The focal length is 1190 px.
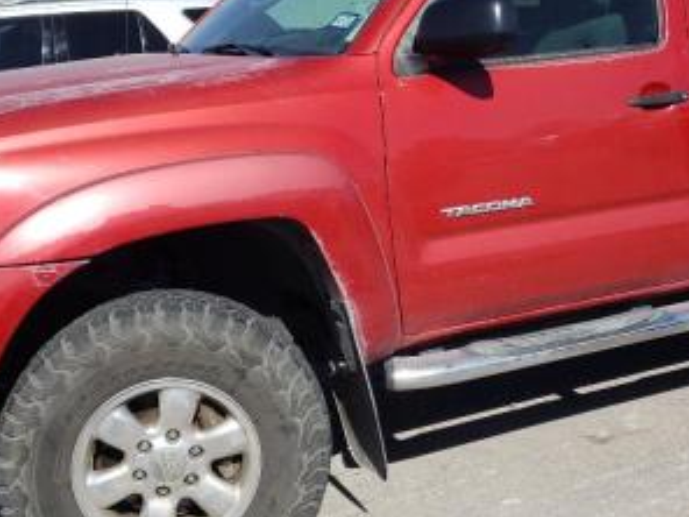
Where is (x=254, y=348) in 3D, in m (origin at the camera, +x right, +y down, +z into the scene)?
(-0.24, 0.24, 3.20)

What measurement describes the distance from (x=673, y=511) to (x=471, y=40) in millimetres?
1581

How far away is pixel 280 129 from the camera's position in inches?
128

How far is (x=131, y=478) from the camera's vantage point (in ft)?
10.4

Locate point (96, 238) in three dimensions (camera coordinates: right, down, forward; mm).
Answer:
(-608, -50, 3013)

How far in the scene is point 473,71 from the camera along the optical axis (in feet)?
11.6

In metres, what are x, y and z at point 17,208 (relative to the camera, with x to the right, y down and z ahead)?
(-0.79, -0.12, 2.97)

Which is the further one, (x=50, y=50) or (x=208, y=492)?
(x=50, y=50)

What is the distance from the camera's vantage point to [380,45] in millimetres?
3465

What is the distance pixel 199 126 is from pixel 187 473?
0.91m

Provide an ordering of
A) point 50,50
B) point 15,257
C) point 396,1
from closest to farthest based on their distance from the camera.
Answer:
point 15,257
point 396,1
point 50,50

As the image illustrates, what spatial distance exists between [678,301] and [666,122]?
716 millimetres

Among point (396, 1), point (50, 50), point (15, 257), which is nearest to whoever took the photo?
point (15, 257)

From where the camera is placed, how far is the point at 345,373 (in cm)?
345

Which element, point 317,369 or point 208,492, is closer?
point 208,492

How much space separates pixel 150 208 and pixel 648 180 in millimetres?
1678

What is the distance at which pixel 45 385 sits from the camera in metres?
3.07

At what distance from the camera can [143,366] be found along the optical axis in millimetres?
3108

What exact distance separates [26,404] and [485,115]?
151 cm

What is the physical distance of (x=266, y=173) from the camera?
3.18 meters

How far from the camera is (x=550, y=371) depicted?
5.05 meters

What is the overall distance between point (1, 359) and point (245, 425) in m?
0.65

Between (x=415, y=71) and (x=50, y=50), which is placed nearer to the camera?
(x=415, y=71)
